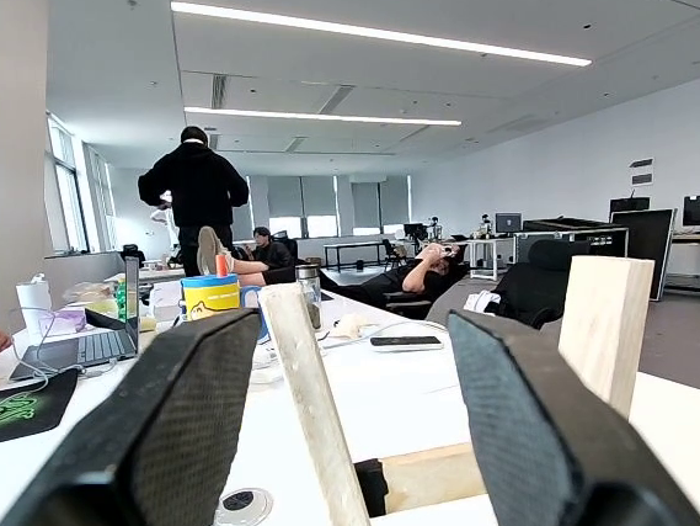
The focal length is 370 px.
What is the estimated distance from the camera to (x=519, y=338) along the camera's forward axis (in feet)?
0.235

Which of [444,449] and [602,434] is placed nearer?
[602,434]

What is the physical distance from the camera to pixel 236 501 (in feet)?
1.140

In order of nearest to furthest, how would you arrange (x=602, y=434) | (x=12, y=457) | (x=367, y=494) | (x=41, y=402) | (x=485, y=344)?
(x=602, y=434), (x=485, y=344), (x=367, y=494), (x=12, y=457), (x=41, y=402)

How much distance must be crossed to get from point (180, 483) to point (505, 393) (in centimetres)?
5.9

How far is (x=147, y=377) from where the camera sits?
6.3cm

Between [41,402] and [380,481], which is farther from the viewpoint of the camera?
[41,402]

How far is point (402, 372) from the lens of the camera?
664mm

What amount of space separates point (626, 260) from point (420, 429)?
352 mm

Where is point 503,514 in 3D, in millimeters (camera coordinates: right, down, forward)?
(29, 47, 66)

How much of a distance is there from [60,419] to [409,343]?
636 millimetres

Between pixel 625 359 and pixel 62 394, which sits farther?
pixel 62 394

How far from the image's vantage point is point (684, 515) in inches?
1.53

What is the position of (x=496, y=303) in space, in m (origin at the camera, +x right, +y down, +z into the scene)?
(0.670, 0.188, 1.697)

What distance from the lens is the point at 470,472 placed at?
181 millimetres

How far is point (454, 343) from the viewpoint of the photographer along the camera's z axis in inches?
3.67

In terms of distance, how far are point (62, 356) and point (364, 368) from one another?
0.746 metres

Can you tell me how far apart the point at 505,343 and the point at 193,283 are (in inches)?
22.78

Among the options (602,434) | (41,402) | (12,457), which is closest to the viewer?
(602,434)

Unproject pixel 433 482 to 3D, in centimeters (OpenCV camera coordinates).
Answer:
(4.2, 10.9, 17.8)

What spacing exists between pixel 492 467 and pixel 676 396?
615 mm

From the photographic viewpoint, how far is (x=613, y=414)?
0.177 ft

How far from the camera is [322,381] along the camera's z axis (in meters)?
0.161
